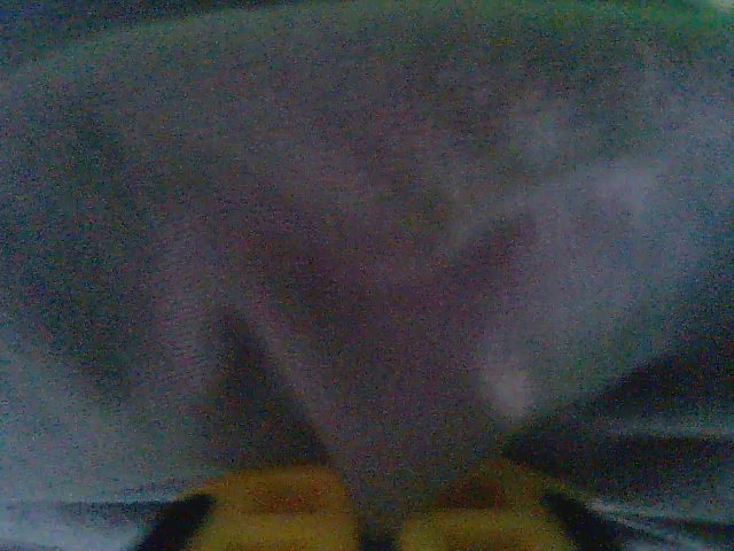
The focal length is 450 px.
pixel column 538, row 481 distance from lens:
6.7 centimeters
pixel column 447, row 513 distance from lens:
6.0 centimeters
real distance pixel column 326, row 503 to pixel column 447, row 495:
1.9 centimeters
